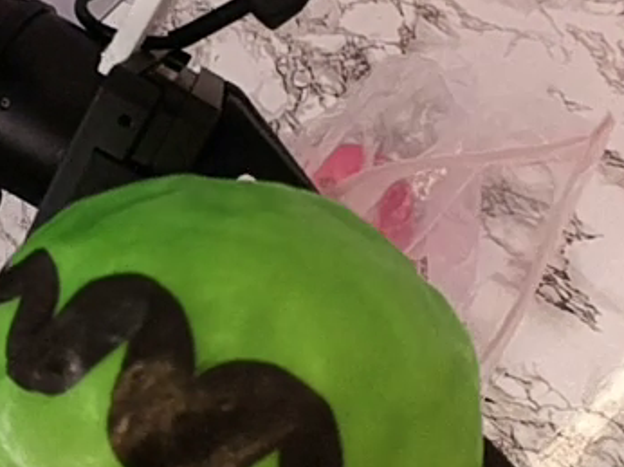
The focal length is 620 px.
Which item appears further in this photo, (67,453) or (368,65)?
(368,65)

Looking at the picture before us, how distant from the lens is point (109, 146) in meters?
0.136

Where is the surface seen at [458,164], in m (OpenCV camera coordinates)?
(0.100, -0.044, 0.413)

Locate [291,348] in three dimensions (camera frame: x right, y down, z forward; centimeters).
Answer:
(-0.2, 1.2, 6.4)

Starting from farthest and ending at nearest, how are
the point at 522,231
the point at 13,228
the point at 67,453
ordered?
1. the point at 13,228
2. the point at 522,231
3. the point at 67,453

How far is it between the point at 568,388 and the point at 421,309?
30.4 cm

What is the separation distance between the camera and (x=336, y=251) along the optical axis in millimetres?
75

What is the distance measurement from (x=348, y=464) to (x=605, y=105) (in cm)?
39.6

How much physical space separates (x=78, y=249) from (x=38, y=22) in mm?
119

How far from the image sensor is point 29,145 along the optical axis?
0.156 m

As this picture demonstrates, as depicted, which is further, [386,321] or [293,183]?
[293,183]

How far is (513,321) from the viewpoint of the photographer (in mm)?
363

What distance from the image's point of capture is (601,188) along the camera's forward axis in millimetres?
373

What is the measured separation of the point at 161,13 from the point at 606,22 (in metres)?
0.377

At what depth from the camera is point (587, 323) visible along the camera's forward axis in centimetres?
34.6

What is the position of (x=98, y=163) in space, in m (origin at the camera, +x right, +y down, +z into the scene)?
(-0.049, -0.016, 0.137)

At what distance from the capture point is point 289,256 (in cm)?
7.1

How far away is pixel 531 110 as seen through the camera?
40.9 cm

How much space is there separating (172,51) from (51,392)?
0.145m

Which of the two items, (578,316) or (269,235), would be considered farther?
(578,316)

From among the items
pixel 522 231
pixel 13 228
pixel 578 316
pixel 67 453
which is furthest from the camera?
pixel 13 228

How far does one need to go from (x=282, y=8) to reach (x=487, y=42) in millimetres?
322

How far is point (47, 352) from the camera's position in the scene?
6.1 cm
